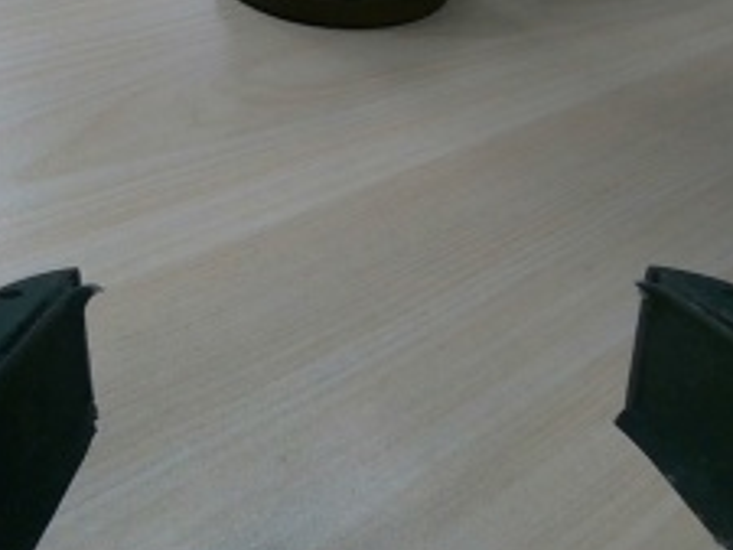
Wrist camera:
Q: I wonder if the point at (350, 92) is further away from the camera than the point at (692, 372).
A: yes
Q: How much farther into the scene does the point at (213, 118) lie than the point at (588, 301)?
A: 32 mm
Q: Assess if the point at (281, 239) is at a larger distance from the camera than the point at (158, 43).
A: no
Q: What's the length of the vector from the point at (281, 239) to the point at (213, 118)?
A: 60 mm
Q: What depth does the camera see the point at (285, 405) at?
A: 159 mm
